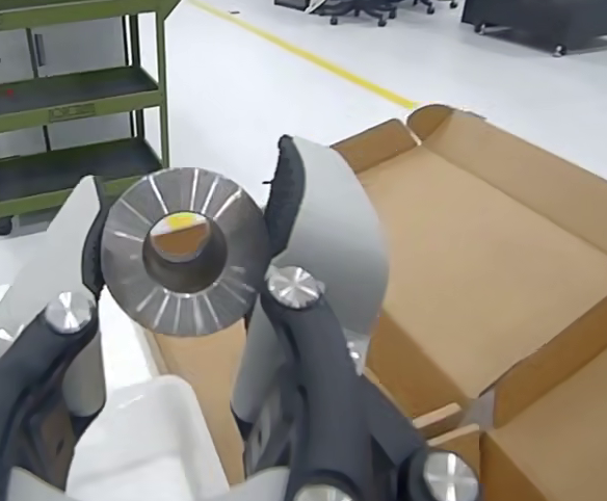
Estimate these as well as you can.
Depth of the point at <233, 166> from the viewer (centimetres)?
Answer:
It's roughly 196.6 centimetres from the lens.
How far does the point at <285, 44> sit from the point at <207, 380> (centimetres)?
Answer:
Looks like 308.6 centimetres.
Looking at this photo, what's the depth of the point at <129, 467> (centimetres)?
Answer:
43.9 centimetres from the camera.
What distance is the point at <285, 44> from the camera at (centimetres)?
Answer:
I'd estimate 321.3 centimetres.
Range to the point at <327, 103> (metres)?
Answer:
I'd estimate 2.470 metres.
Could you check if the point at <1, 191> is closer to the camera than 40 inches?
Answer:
Nope.
